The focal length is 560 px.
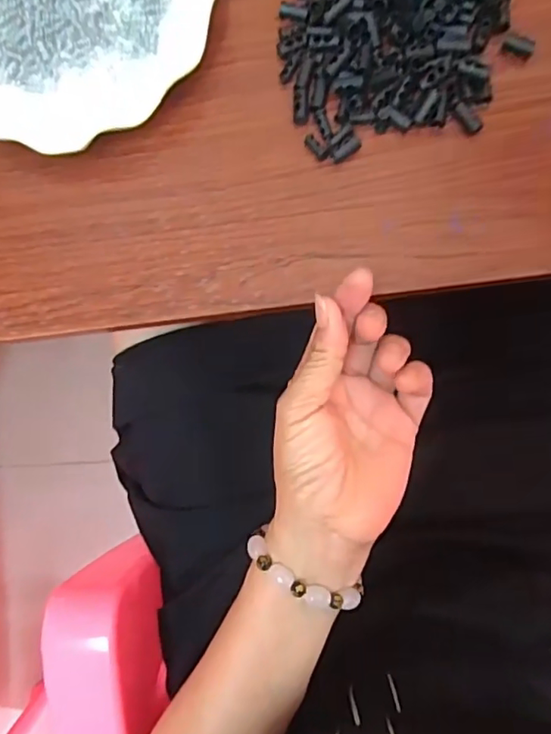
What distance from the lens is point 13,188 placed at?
1.145 ft

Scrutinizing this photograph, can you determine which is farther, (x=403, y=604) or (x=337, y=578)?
(x=403, y=604)

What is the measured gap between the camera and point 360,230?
1.103 ft

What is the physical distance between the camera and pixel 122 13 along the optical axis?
35.1 centimetres

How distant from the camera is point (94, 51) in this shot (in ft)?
1.15

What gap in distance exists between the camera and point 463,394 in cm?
41.3

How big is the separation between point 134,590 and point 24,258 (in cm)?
23.1

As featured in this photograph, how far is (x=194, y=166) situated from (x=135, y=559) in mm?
282

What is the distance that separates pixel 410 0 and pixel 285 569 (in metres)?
0.33

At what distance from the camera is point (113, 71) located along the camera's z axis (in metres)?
0.35

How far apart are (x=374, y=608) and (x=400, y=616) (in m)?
0.02

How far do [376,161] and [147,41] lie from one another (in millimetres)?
158

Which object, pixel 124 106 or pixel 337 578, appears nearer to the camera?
pixel 337 578

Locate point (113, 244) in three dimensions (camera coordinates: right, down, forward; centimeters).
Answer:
(-9.9, -7.4, 34.3)

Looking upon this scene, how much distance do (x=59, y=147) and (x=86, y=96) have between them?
0.04m

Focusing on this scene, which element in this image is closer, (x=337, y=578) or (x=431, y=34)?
(x=337, y=578)

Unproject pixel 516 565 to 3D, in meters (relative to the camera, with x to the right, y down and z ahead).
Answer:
(0.166, 0.137, 0.379)

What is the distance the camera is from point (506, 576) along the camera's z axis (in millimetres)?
375

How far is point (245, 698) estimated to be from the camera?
290 millimetres

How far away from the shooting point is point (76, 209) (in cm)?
34.4

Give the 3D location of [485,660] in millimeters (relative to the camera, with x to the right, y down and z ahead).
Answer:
(128, 179, 333)
